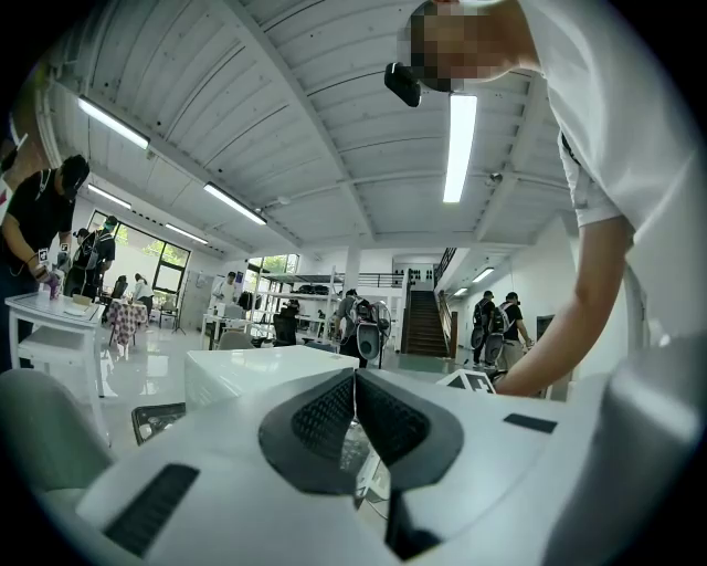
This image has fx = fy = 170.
From where the picture was taken, point (229, 186) is about 7.2 ft away.
Between point (221, 241) and point (379, 229), the nearer to the camera turns out to be point (379, 229).
Point (463, 206) is at a depth of 7.2 ft.
Between point (436, 290) and point (243, 191), the distance is 17.2 ft.
The camera's distance to point (243, 191) comes out to 7.8 ft.
The real-world distance between point (430, 307) and point (463, 206) is approximately 10.3 ft.
The Euclidean distance from point (379, 229) to point (221, 241) measures 14.9 ft.
